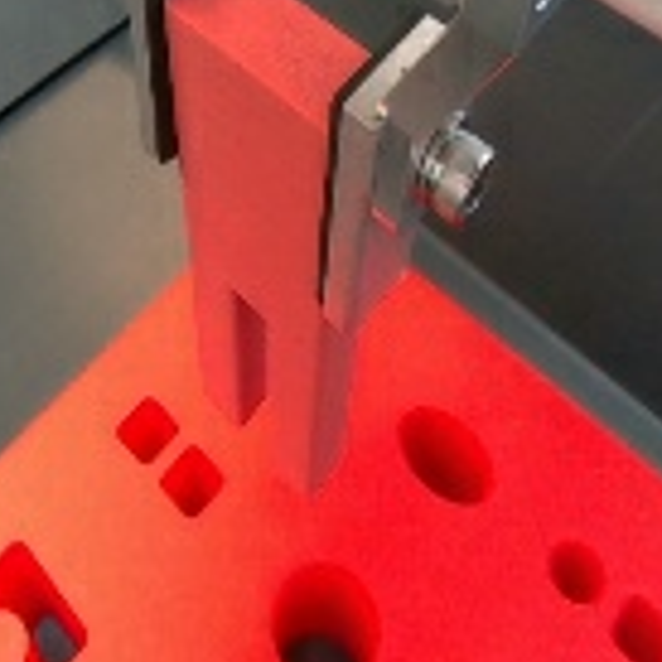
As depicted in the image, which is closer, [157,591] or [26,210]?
[157,591]

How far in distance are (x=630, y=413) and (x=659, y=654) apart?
0.112 m

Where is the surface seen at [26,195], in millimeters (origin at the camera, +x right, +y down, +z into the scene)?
(-170, -57, 404)

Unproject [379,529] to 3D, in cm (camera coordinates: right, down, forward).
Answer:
(1.6, 5.2, 26.8)

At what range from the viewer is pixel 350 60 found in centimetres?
12.4

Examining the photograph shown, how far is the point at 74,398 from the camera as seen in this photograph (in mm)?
283

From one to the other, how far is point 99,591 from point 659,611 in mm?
187

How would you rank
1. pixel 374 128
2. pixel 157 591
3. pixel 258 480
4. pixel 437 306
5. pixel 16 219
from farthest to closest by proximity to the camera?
pixel 16 219 → pixel 437 306 → pixel 258 480 → pixel 157 591 → pixel 374 128

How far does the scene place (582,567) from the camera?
27.4cm

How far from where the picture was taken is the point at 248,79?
0.124 m

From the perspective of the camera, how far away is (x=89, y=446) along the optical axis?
274mm

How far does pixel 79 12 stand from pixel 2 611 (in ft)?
1.015

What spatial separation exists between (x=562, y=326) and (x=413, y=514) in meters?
0.141

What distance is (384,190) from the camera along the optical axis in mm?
114

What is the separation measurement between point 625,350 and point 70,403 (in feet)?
0.806

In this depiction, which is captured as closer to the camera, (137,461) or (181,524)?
(181,524)

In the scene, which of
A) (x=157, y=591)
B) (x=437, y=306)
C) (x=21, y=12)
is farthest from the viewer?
(x=21, y=12)

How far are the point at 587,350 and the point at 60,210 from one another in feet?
0.901

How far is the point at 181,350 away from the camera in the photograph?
0.979 ft

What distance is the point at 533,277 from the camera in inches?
14.89

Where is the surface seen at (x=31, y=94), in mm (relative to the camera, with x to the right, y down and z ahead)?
(-184, -110, 447)

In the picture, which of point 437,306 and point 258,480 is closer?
point 258,480

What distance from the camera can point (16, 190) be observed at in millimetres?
406
